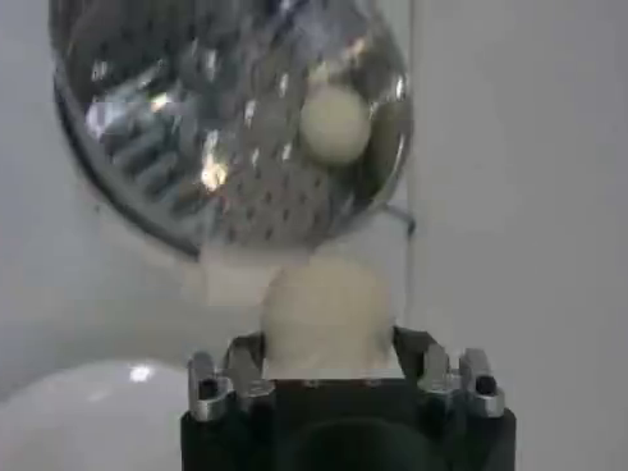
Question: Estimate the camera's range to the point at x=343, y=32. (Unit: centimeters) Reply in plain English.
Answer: 42.6 cm from the camera.

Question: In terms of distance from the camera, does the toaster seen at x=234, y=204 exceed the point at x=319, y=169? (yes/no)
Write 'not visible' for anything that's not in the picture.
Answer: not visible

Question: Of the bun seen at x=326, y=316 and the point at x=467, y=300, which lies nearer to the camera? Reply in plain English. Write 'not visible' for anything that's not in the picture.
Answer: The bun seen at x=326, y=316 is in front.

